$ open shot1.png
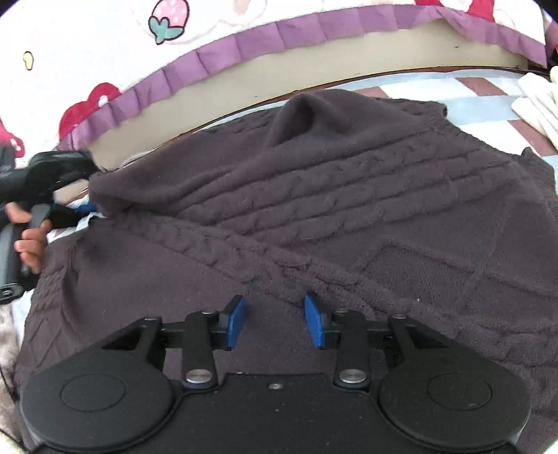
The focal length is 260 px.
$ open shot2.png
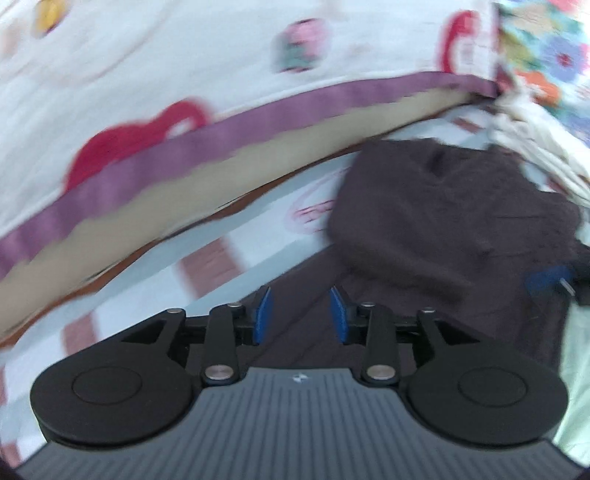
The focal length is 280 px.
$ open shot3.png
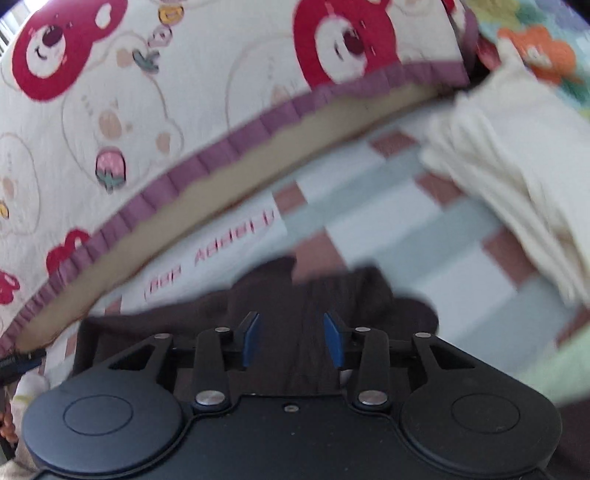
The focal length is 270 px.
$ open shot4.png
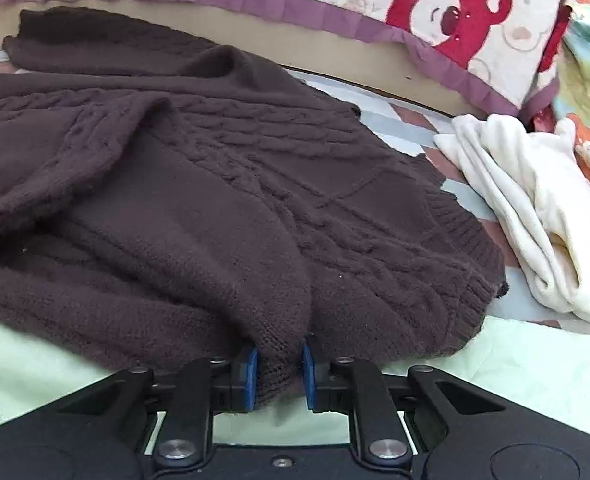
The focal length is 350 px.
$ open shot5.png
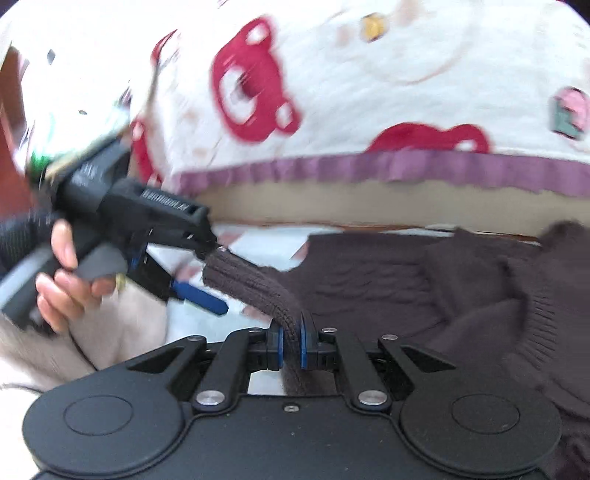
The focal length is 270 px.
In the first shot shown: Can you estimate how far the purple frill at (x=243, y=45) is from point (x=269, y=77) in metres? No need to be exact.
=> 0.06
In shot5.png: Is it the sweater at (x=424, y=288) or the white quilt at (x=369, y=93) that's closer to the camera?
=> sweater
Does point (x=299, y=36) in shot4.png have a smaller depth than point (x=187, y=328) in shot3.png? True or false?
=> False
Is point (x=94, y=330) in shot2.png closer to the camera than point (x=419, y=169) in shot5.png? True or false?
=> True
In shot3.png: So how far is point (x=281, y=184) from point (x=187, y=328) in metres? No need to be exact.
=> 0.27
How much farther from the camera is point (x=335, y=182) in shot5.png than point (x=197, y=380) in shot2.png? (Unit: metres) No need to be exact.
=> 0.40
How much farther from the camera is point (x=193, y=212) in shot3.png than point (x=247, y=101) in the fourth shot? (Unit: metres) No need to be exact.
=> 0.13
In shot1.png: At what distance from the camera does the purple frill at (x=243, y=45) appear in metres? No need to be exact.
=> 0.28
